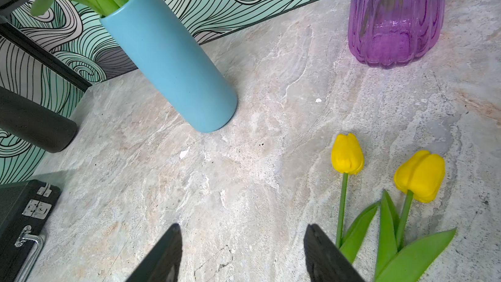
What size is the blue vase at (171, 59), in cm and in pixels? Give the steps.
Actual span ≈ 21.3 cm
Opposite edges: (125, 4), (224, 124)
Span in pixels = √((224 − 125)² + (124 − 4)²) = 156 px
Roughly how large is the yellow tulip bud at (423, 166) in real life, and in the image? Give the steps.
Actual span ≈ 3.9 cm
Opposite edges: (412, 191), (430, 152)
Span in pixels = √((430 − 412)² + (191 − 152)²) = 43 px
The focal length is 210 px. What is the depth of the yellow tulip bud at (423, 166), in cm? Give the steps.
Distance from the camera = focal length × actual span / span in pixels = 210 × 3.9 / 43 = 19.0 cm
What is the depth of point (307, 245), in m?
0.093
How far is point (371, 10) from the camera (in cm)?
25.9
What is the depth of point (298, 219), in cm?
24.7
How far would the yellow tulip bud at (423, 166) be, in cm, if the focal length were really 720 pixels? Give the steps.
Distance from the camera = focal length × actual span / span in pixels = 720 × 3.9 / 43 = 65.3 cm
